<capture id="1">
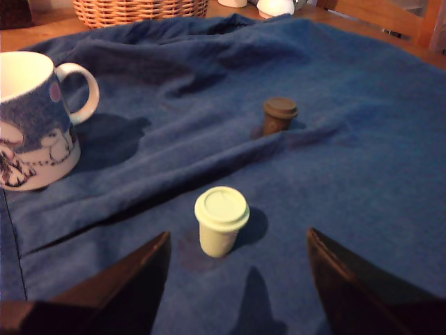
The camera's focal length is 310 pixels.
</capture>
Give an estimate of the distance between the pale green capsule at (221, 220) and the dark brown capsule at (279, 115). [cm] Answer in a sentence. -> As the crow flies, the pale green capsule at (221, 220) to the dark brown capsule at (279, 115) is 15.3cm.
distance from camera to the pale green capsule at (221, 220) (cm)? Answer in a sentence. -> The pale green capsule at (221, 220) appears at a camera distance of 19.6cm.
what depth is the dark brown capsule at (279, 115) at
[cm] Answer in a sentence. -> The camera is separated from the dark brown capsule at (279, 115) by 31.0cm.
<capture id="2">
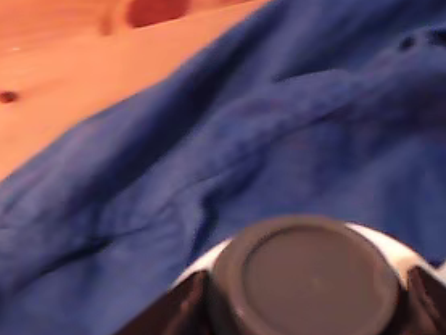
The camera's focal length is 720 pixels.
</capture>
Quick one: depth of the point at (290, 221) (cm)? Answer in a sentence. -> The point at (290, 221) is at a depth of 13.3cm.
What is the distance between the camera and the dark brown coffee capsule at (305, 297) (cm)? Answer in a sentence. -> In this image, the depth of the dark brown coffee capsule at (305, 297) is roughly 12.3cm.
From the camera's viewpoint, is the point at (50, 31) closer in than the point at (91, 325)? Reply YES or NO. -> NO
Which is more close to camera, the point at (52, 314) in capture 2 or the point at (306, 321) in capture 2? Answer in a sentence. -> Between the point at (52, 314) in capture 2 and the point at (306, 321) in capture 2, the one more in the foreground is the point at (306, 321) in capture 2.
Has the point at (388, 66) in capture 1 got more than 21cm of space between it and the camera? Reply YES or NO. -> YES
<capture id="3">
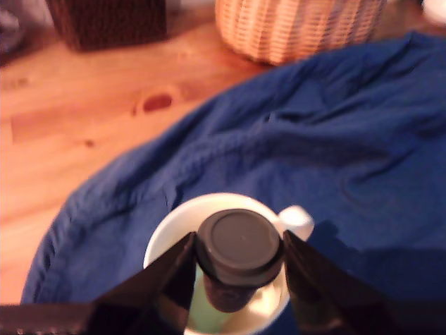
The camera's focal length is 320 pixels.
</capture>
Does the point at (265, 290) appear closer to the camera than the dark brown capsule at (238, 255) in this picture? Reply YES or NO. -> NO
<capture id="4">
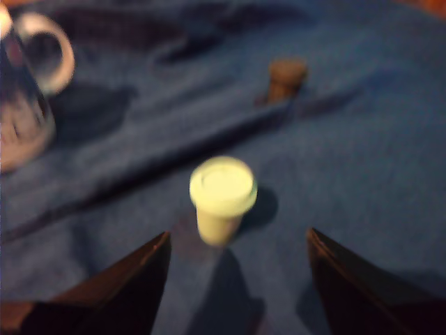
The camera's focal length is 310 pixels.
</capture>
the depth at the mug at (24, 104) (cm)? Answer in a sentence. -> In camera coordinates, the mug at (24, 104) has a depth of 20.2cm.
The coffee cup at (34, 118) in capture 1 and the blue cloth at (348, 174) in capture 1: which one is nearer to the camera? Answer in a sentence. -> Of the coffee cup at (34, 118) in capture 1 and the blue cloth at (348, 174) in capture 1, the lower depth value goes to the coffee cup.
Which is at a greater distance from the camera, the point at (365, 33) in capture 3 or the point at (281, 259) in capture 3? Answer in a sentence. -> Ranking the point at (365, 33) in capture 3 and the point at (281, 259) in capture 3 by depth, the farther comes out as the point at (365, 33) in capture 3.
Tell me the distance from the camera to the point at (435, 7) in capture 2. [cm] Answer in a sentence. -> Measured from the camera, the point at (435, 7) in capture 2 is 34.8cm away.
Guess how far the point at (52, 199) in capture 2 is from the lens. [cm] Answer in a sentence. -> The point at (52, 199) in capture 2 sits 28.3cm from the camera.
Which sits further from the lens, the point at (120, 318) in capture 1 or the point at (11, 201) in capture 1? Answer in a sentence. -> Between the point at (11, 201) in capture 1 and the point at (120, 318) in capture 1, the object deeper in the scene is the point at (11, 201) in capture 1.
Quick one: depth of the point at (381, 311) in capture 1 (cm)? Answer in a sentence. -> The point at (381, 311) in capture 1 appears at a camera distance of 7.4cm.
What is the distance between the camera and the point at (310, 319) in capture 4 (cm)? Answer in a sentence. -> Judging by eye, the point at (310, 319) in capture 4 is 16.0cm from the camera.
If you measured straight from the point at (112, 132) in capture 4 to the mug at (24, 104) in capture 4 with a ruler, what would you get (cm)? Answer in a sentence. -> A string stretched from the point at (112, 132) in capture 4 to the mug at (24, 104) in capture 4 would measure 6.3cm.
